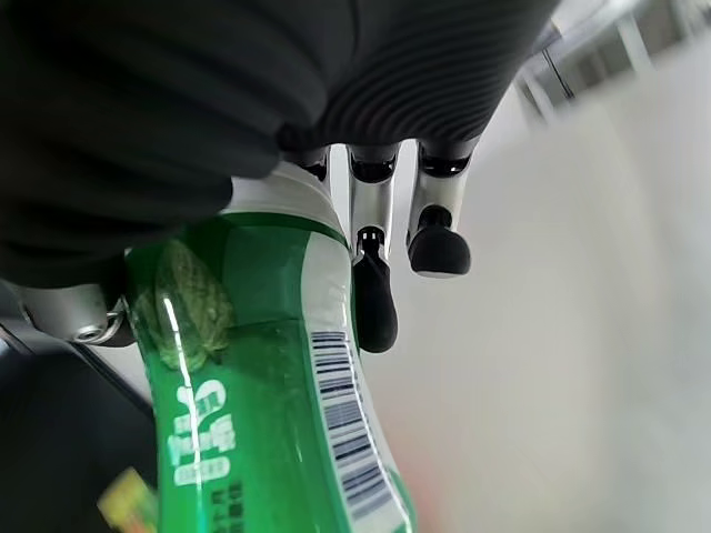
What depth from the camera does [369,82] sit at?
0.066 meters

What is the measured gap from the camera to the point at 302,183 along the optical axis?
91 mm

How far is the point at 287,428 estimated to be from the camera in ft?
0.218

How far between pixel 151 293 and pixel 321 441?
0.045 metres

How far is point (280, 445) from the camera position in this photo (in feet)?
0.217

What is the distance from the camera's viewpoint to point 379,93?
0.069 metres

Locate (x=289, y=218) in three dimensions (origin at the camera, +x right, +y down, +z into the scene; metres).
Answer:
(-0.011, -0.015, 0.079)

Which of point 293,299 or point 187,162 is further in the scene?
point 293,299

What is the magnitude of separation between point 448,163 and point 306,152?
0.047m

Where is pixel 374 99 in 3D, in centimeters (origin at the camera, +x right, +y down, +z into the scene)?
(0.7, -3.7, 7.0)

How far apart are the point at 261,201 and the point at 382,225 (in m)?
0.081

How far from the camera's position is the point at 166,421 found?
0.254 ft

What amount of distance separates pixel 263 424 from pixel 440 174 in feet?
0.310

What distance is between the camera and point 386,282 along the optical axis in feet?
0.426

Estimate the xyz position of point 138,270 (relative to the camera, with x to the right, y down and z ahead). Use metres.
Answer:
(-0.042, -0.003, 0.074)

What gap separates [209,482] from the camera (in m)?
0.068

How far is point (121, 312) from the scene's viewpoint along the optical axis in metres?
0.084

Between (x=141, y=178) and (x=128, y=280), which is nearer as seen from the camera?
(x=141, y=178)

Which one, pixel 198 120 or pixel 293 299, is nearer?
pixel 198 120

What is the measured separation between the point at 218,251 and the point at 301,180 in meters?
0.032
